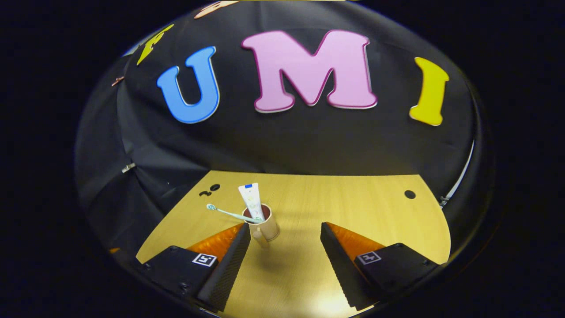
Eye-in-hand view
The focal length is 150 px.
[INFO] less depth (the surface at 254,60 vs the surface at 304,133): The surface at 254,60.
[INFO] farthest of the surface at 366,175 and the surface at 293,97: The surface at 366,175.
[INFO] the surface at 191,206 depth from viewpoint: 50.1 cm.
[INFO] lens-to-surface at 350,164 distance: 47.9 cm.
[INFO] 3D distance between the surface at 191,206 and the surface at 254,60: 65.5 cm.
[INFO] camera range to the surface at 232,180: 64.9 cm.
